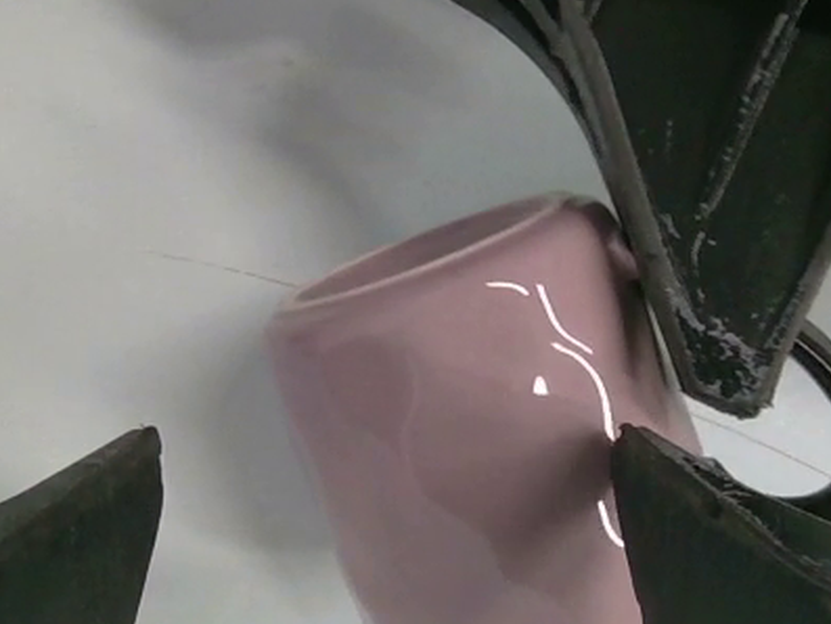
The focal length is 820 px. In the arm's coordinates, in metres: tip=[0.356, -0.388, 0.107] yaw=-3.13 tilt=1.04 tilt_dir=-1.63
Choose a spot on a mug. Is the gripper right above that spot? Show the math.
Mug: pixel (461, 371)
Going straight down, the gripper lands at: (386, 449)
Error right in the picture ≈ 0.012 m
Error up in the picture ≈ 0.013 m
Picture right, in the arm's axes = (cos(yaw), sin(yaw)) = (cos(-3.13), sin(-3.13)) = (-1.000, -0.012)
Picture up, in the arm's axes = (-sin(yaw), cos(yaw)) = (0.012, -1.000)
Move = error right × picture right + error up × picture up = 0.012 × (-1.000, -0.012) + 0.013 × (0.012, -1.000) = (-0.012, -0.013) m
Goal = tip + move = (0.356, -0.388) + (-0.012, -0.013) = (0.344, -0.401) m
Length of the move = √((-0.012)² + (-0.013)²) = 0.018 m
Lined up (within 0.02 m)? 0.018 < 0.02, so yes
